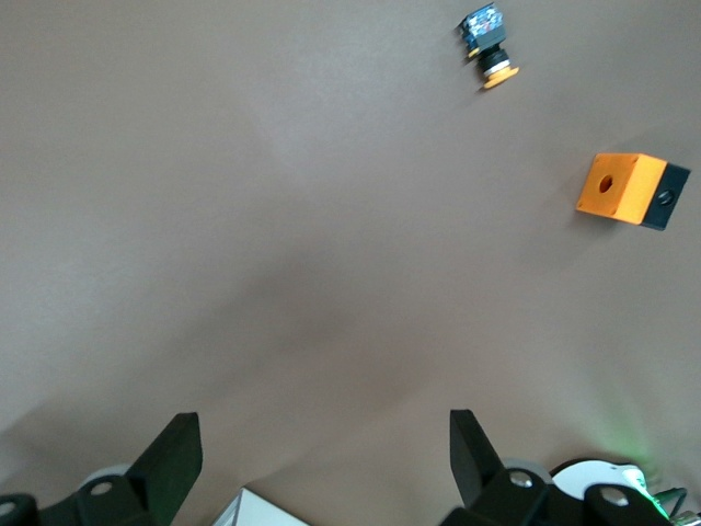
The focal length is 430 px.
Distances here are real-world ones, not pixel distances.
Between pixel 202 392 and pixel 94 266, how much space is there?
8.13 inches

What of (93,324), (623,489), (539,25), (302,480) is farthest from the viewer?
(302,480)

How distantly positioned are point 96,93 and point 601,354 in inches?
28.14

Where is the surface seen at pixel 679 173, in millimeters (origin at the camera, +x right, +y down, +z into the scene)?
(353, -99, 454)

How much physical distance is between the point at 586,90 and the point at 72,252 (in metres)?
0.64

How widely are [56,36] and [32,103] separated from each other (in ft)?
0.25

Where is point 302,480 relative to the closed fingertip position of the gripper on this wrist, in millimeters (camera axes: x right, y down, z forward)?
(-61, 250, 441)

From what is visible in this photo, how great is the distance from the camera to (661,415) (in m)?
0.63

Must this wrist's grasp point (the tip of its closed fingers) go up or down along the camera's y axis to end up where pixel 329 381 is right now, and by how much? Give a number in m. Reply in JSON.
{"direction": "down", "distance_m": 0.097}

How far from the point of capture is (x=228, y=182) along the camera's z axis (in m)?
0.49

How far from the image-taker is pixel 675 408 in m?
0.63

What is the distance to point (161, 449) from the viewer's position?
12.4 cm

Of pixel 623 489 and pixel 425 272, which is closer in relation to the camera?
pixel 623 489

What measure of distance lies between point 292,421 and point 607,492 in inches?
20.76

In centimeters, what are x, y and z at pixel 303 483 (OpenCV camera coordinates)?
(-7.1, 31.5, 60.7)

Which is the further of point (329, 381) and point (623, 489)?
point (329, 381)

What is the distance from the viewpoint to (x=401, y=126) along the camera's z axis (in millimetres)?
490

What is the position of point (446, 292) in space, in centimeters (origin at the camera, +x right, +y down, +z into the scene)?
(12.0, 3.5, 54.8)

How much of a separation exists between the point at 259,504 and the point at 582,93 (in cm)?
67.5

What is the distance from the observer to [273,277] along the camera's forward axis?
0.53 meters

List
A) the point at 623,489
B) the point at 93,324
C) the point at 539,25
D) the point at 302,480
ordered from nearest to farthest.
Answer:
the point at 623,489 < the point at 539,25 < the point at 93,324 < the point at 302,480

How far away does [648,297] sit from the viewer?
1.885ft

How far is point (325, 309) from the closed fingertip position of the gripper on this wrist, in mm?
378

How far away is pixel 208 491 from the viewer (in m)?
0.60

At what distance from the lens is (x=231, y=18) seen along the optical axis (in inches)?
17.60

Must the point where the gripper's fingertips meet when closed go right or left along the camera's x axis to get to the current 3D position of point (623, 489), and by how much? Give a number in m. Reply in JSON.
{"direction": "right", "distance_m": 0.073}
